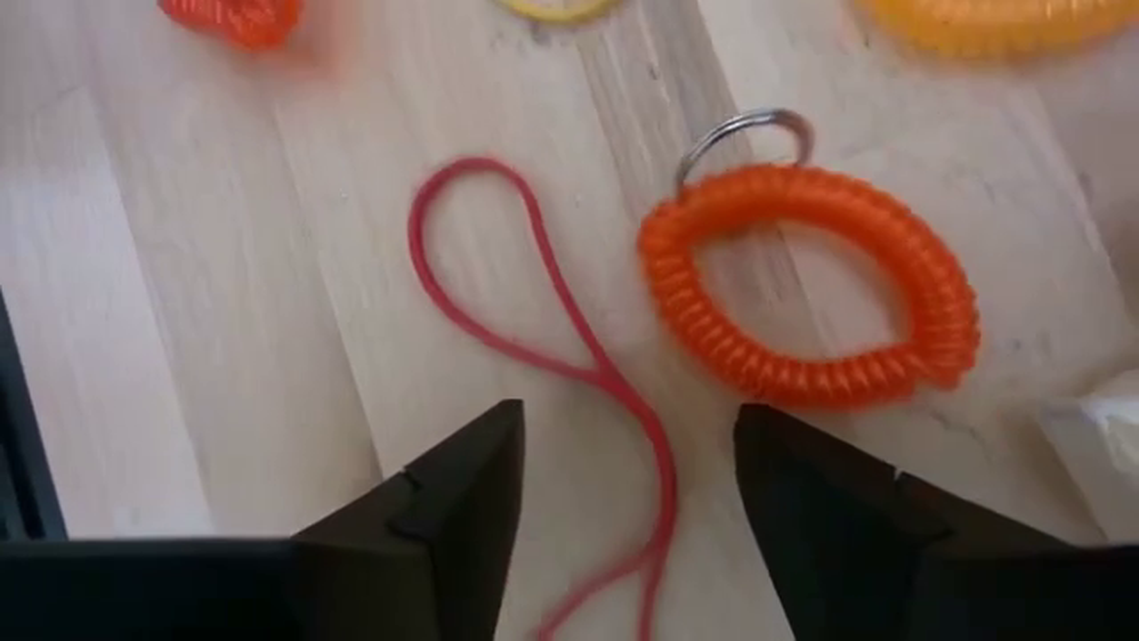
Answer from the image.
the orange coil @ (766, 193) broader than 0.03 meters
Write 1 for yes and 0 for no.
1

Tell me how far into the scene the orange coil @ (766, 193) sits, measured from the camera.
Approximately 0.100 meters.

